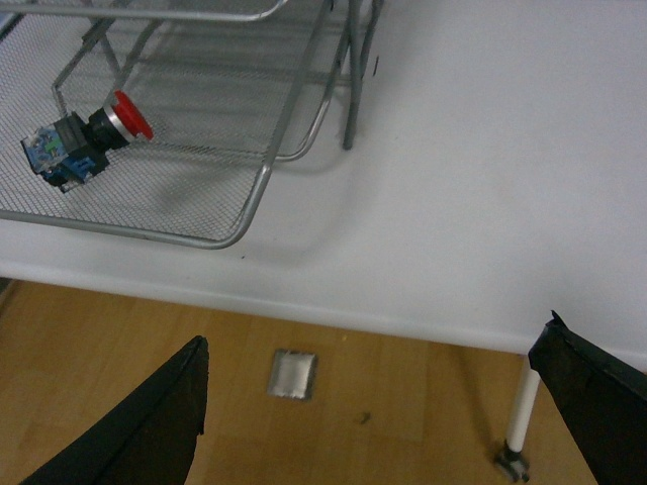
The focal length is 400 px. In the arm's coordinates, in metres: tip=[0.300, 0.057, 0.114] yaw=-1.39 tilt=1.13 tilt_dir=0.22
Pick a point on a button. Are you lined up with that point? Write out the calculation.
Button: at (86, 136)
Spot straight below the gripper: (356, 452)
Gap right in the image ≈ -0.182 m
Gap up in the image ≈ 0.181 m
Image right, in the arm's axes = (cos(yaw), sin(yaw)) = (cos(-1.39), sin(-1.39)) = (0.180, -0.984)
Image up, in the arm's axes = (-sin(yaw), cos(yaw)) = (0.984, 0.180)
Move = gap right × image right + gap up × image up = -0.182 × (0.180, -0.984) + 0.181 × (0.984, 0.180) = (0.145, 0.212) m
Goal = tip + move = (0.300, 0.057) + (0.145, 0.212) = (0.445, 0.269) m
Distance to move = √(0.145² + 0.212²) = 0.257 m
Lined up (within 0.02 m)? 0.257 ≥ 0.02, so no
